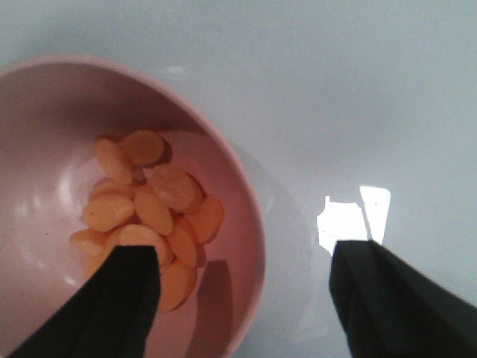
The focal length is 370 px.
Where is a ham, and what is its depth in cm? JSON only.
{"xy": [150, 209], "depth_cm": 18.0}
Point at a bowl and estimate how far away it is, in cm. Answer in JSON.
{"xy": [45, 149], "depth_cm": 16.9}
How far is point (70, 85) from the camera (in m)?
0.139
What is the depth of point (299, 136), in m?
0.179
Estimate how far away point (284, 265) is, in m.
0.193
